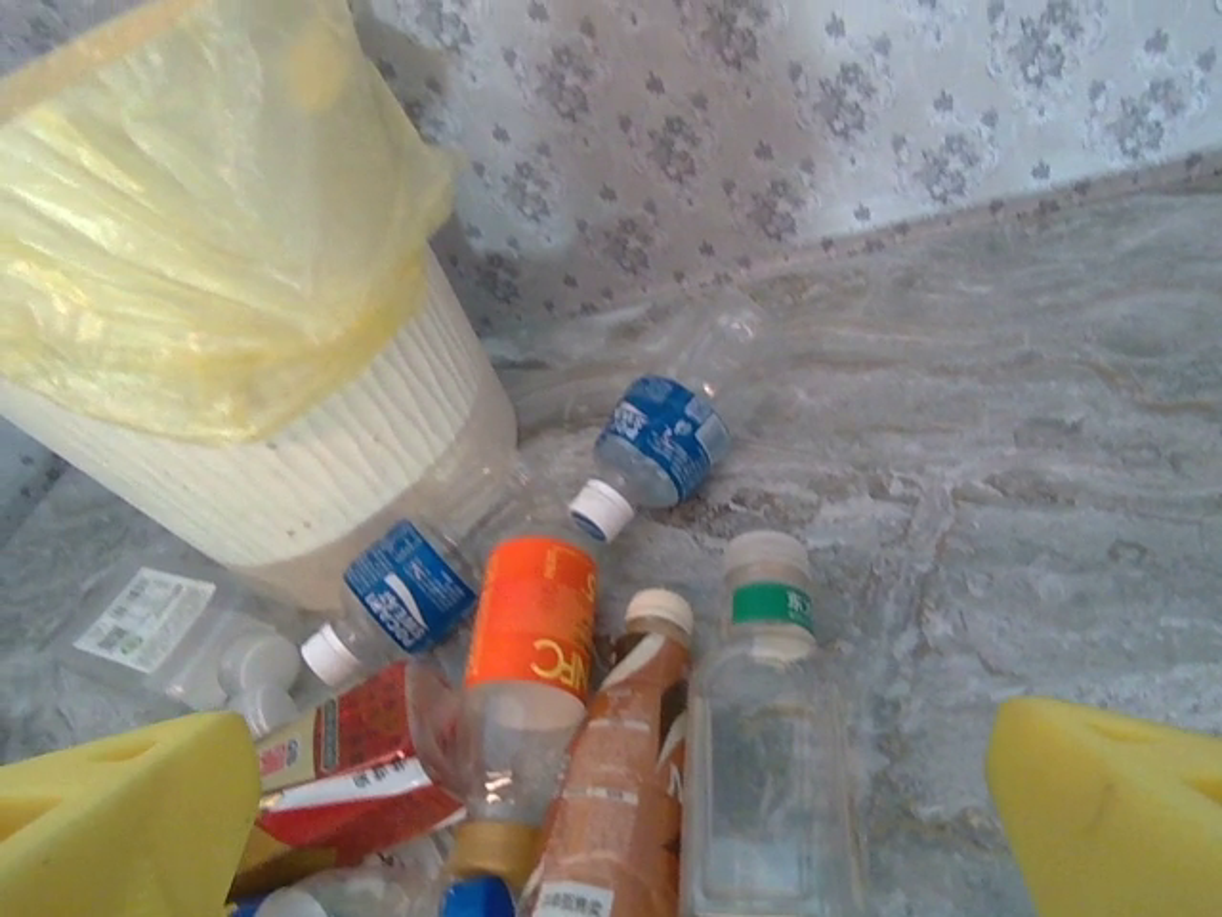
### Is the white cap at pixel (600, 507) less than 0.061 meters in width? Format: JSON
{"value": true}

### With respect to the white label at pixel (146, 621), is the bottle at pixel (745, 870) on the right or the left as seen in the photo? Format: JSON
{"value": "right"}

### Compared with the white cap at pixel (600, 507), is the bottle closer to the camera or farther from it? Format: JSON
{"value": "closer"}

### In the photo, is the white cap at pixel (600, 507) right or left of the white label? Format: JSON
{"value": "right"}

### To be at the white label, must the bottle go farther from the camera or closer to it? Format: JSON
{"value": "farther"}

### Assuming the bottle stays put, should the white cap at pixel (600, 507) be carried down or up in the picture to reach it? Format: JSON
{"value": "down"}

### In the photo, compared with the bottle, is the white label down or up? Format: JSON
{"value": "up"}

